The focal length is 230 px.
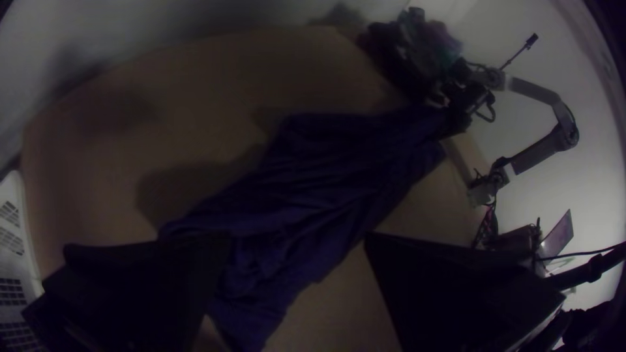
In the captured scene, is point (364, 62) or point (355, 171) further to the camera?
point (364, 62)

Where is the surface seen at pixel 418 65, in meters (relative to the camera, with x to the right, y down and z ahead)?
(0.335, -0.318, 0.498)

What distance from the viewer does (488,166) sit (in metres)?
0.624

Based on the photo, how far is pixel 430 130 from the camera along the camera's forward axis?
0.461 m

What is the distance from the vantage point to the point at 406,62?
0.500 metres

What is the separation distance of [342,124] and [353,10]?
0.711m

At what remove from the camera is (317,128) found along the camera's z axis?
1.188ft

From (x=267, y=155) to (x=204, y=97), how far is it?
16.3cm

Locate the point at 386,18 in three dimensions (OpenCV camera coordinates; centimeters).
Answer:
(45.4, -82.3, 86.0)

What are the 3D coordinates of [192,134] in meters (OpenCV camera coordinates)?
(-0.161, -0.071, 0.317)

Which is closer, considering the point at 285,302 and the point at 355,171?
the point at 285,302

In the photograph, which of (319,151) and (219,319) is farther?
(319,151)

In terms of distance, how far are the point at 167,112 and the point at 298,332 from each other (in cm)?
38.8

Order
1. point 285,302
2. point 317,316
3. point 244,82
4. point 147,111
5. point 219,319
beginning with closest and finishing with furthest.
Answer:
point 219,319, point 285,302, point 317,316, point 147,111, point 244,82

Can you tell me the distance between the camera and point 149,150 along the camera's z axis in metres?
0.283

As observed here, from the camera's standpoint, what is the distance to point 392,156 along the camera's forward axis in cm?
40.2

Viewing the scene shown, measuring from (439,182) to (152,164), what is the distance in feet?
1.891

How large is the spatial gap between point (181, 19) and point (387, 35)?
1.830 ft

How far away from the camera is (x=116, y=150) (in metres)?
0.263

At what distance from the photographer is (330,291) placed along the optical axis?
289 mm

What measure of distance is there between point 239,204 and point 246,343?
0.536 feet

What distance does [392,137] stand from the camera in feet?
1.358

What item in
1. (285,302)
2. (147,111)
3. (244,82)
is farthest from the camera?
(244,82)
